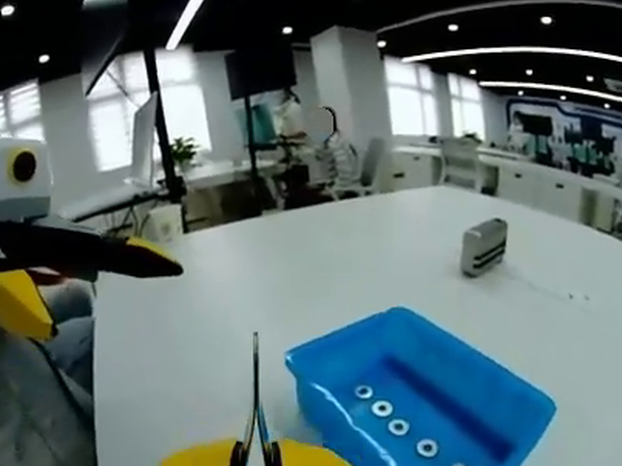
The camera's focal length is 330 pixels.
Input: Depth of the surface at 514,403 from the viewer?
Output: 16.9 cm
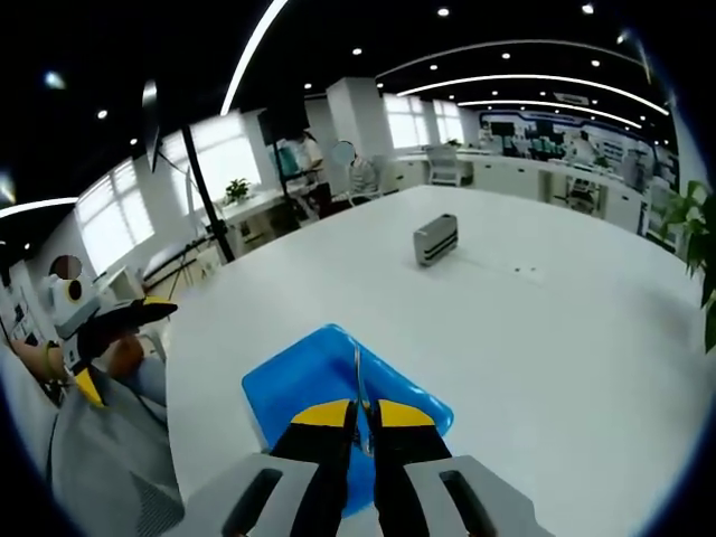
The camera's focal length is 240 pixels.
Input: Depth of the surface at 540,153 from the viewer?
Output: 312.1 cm
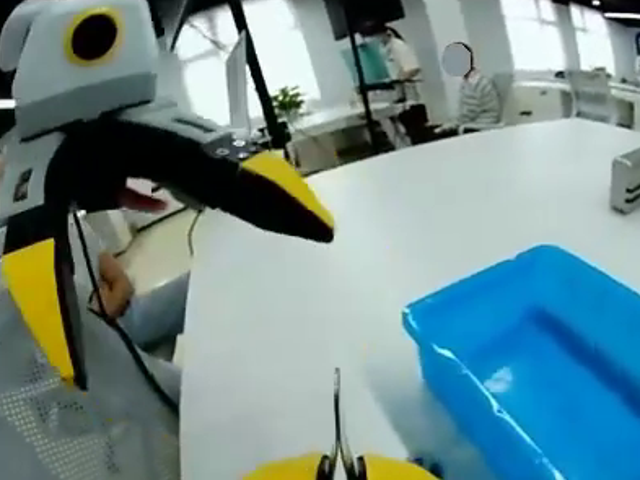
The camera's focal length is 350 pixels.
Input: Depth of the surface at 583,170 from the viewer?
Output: 43.5 cm
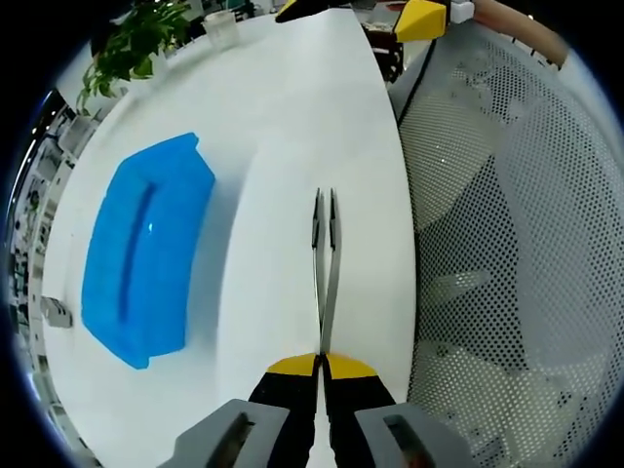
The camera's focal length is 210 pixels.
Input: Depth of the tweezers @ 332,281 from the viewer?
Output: 13.3 cm
